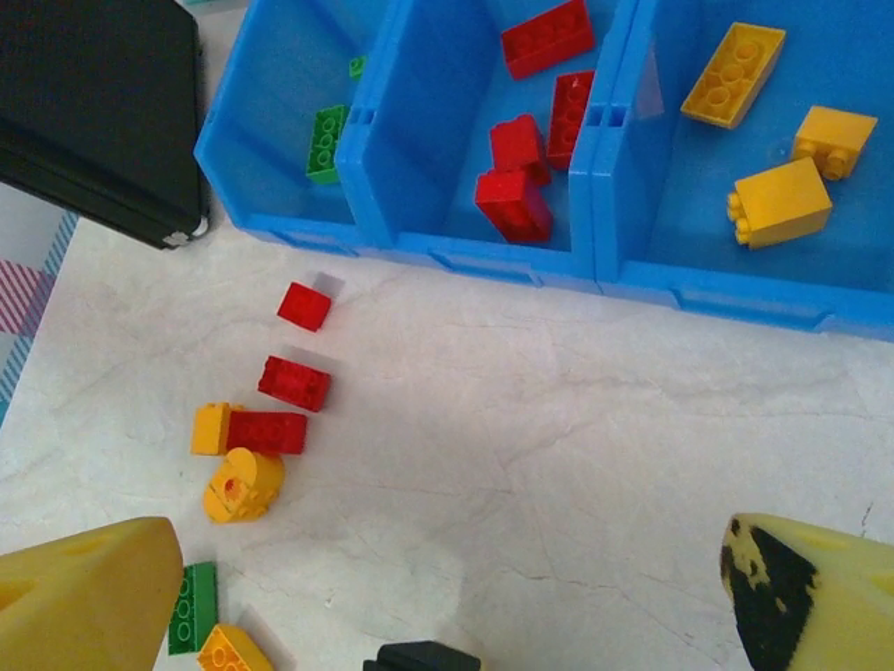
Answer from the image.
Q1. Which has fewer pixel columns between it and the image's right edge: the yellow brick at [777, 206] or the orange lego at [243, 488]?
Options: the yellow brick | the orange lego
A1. the yellow brick

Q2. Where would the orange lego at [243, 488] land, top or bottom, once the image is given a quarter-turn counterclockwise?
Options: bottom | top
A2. bottom

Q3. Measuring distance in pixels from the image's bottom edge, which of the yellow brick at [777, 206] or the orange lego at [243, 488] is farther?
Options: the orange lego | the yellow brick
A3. the yellow brick

